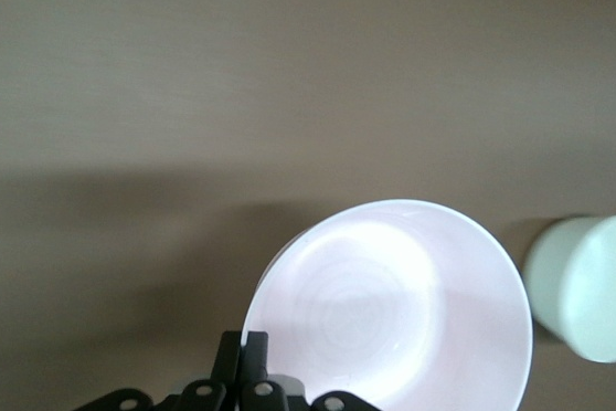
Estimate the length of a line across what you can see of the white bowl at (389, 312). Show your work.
Actual span: about 10.8 cm
Opposite edges: (270, 266), (530, 358)
Span in pixels = sqrt((530 - 270)^2 + (358 - 266)^2) = 276 px
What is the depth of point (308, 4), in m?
0.26
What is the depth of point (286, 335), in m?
0.19
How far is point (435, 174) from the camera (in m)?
0.31
